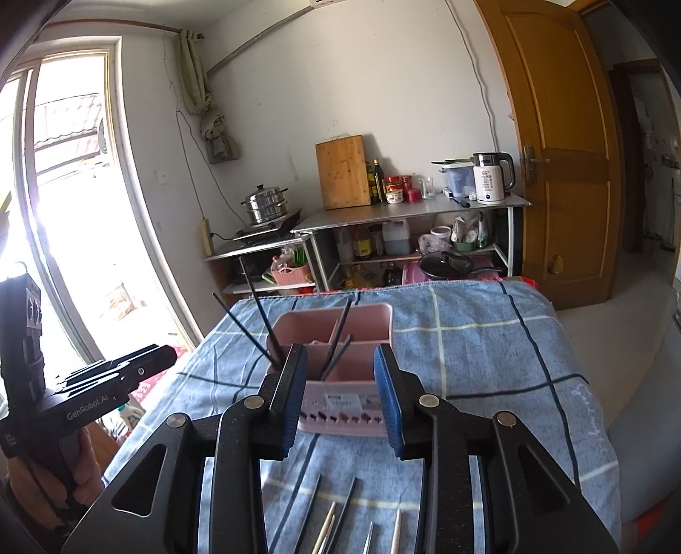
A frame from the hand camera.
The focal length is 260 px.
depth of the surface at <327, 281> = 147.7 centimeters.
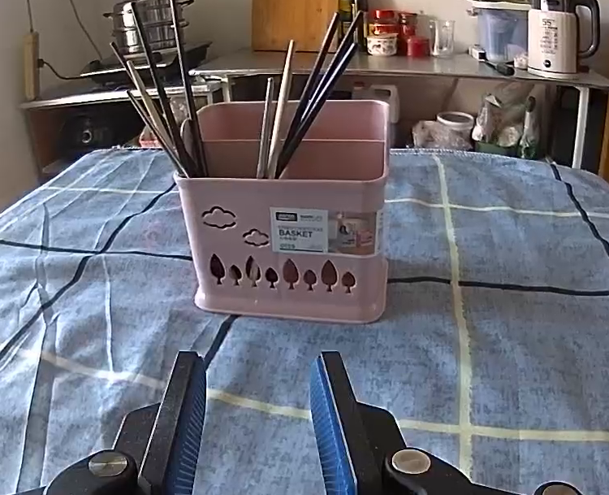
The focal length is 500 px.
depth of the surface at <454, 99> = 167.1 centimeters.
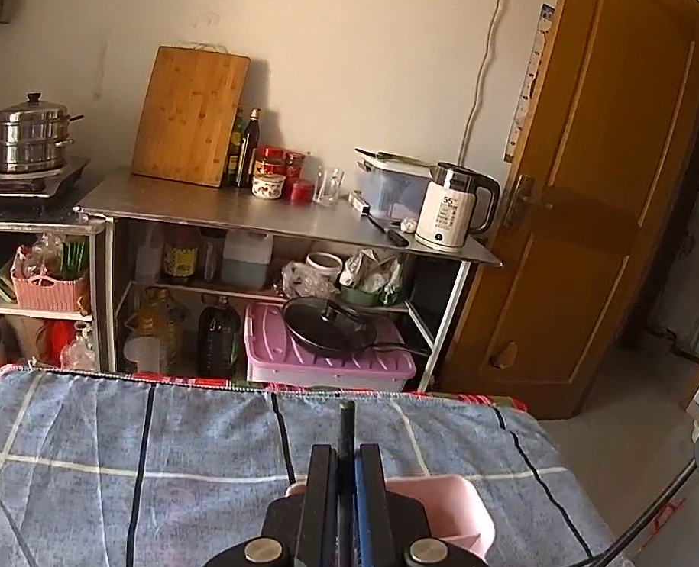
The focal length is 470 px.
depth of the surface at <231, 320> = 163.9 centimeters.
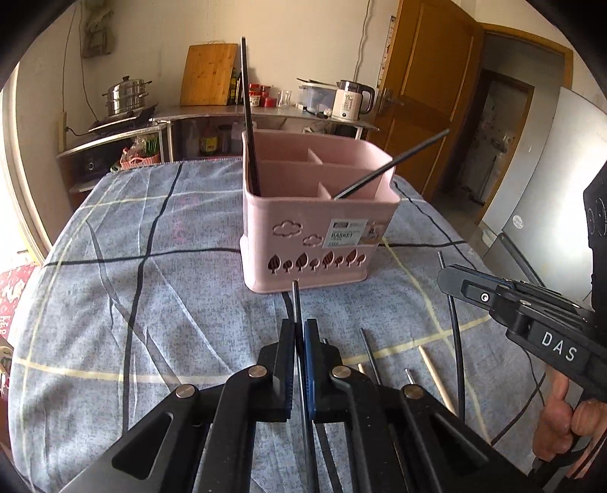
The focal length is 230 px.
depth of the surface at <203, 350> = 18.5 centimeters.
